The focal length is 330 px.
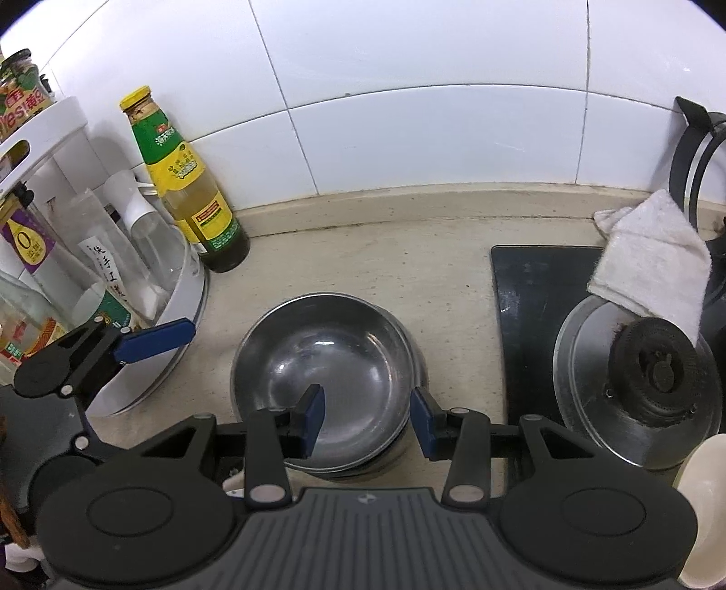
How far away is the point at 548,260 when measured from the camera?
0.329 metres

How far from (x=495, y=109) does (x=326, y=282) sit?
27.5cm

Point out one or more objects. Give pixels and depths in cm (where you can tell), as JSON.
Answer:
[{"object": "burner", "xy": [658, 363]}, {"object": "white cloth", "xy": [649, 259], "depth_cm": 26.6}, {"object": "steel bowl", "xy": [327, 359], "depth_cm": 21.5}, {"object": "beige counter", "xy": [363, 259], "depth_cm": 39.4}, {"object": "black hob", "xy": [527, 291], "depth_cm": 31.2}, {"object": "sauce bottle", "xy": [186, 186], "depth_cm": 33.0}]

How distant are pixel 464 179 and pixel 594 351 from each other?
0.814ft

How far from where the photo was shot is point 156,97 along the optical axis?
301mm

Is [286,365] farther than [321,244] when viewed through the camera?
No

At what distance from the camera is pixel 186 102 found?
0.312m

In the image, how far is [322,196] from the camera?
1.379ft

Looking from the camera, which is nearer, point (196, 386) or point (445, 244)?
point (196, 386)

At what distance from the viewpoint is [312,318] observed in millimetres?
211

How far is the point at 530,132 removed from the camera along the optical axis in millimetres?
301

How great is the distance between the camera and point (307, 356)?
0.710ft

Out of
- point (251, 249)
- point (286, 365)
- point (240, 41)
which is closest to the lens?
point (286, 365)

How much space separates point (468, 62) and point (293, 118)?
20.3 cm

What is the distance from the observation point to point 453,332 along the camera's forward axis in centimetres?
31.0

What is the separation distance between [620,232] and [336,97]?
0.354 metres

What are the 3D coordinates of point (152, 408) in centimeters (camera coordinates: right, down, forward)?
(-24.7, 11.3, 32.6)

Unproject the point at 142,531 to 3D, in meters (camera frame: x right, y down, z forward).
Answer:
(-0.037, 0.037, 0.038)
